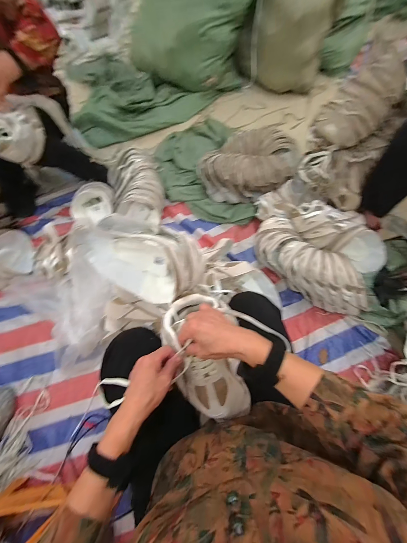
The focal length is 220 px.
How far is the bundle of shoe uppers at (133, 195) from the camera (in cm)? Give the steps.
Opposite edges: (140, 150), (154, 231)
Real size ≈ 38.3 cm
Apparent size = √((154 − 140)² + (231 − 150)²) = 82 px
Distance from the camera = focal length × real size ÷ apparent size = 220 × 38.3 ÷ 82 = 102.8 cm
